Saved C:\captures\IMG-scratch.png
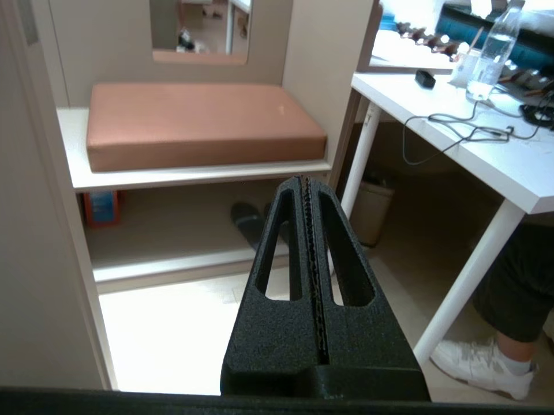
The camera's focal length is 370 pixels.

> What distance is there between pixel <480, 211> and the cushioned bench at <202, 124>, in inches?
Approximately 57.8 inches.
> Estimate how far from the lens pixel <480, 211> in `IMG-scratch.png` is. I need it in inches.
Roughly 73.4 inches.
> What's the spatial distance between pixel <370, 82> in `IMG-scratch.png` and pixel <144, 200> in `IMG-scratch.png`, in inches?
roughly 37.8 inches
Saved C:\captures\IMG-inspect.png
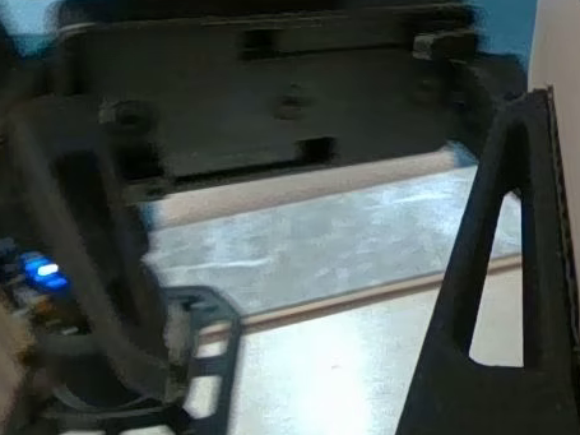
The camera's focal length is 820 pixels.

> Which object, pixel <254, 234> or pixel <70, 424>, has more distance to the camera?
I'd go with pixel <254, 234>.
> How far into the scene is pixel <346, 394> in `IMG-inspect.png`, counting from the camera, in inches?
Pixel <346, 394> in `IMG-inspect.png` sits about 47.3 inches away.
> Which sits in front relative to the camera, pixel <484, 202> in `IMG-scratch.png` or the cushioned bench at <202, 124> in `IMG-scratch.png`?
That would be the cushioned bench at <202, 124> in `IMG-scratch.png`.
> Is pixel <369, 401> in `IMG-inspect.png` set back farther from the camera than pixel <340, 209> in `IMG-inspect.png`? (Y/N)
N.
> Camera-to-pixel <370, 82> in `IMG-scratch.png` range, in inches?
Its depth is about 38.4 inches.
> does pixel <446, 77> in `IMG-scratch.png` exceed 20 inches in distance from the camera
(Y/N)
Y.
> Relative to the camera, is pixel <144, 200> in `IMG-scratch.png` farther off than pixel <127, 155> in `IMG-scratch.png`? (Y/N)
Y.
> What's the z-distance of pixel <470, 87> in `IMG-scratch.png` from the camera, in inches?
Roughly 36.9 inches from the viewpoint.
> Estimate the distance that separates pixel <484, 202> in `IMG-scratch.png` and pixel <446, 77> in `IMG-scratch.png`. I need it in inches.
roughly 43.1 inches
